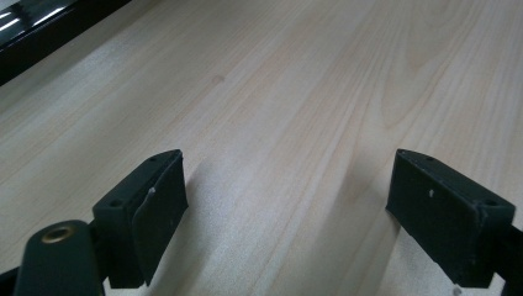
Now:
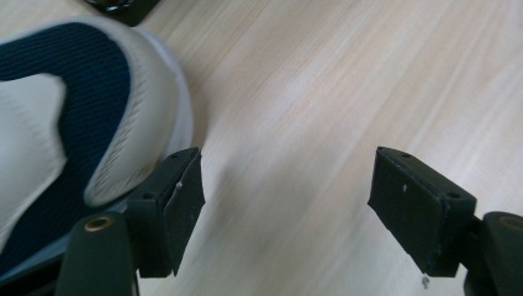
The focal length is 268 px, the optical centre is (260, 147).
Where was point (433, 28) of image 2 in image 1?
[277, 142]
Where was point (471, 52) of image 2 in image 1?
[328, 168]
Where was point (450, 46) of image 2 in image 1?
[300, 162]
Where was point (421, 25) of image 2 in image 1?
[261, 138]
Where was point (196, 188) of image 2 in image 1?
on the gripper
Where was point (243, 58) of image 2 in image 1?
[13, 196]
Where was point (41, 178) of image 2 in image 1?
out of view
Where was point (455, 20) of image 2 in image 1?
[305, 130]
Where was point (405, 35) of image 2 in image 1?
[239, 152]
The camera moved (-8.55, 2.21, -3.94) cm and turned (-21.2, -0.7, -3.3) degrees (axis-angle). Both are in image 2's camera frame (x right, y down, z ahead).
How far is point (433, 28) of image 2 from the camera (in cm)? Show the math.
In image 1: (277, 142)
Lens distortion: small
With the camera's turn undone = (277, 142) rotated by (21.2, 0.7, 3.3) degrees = (285, 38)
Disparity in x = 285 - 433 = -148 px
Pixels from centre = 285 - 260 = 25 px
Depth = (focal length · move right - pixels from centre · move ahead) / disparity = (268 · (-8.55) - 25 · (-3.94)) / (-148) = (-2291.4 - (-98.5)) / (-148) = -2192.9 / (-148) = 14.8 cm
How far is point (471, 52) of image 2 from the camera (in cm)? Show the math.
In image 1: (328, 168)
Lens distortion: small
With the camera's turn undone = (328, 168) rotated by (21.2, 0.7, 3.3) degrees = (336, 71)
Disparity in x = 336 - 471 = -135 px
Pixels from centre = 336 - 260 = 76 px
Depth = (focal length · move right - pixels from centre · move ahead) / disparity = (268 · (-8.55) - 76 · (-3.94)) / (-135) = (-2291.4 - (-299.44)) / (-135) = -1991.96 / (-135) = 14.8 cm
